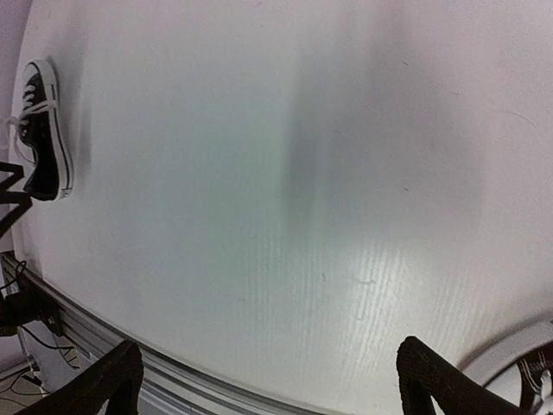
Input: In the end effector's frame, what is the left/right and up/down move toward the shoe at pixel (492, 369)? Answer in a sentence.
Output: You'd go 7.2 inches right and 4.3 inches down.
